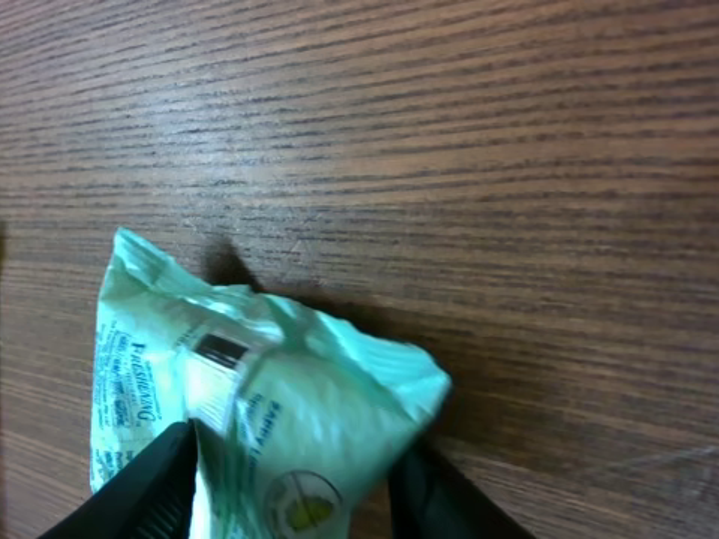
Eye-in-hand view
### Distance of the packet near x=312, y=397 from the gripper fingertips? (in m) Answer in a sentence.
The packet near x=312, y=397 lies roughly 0.017 m from the fingertips.

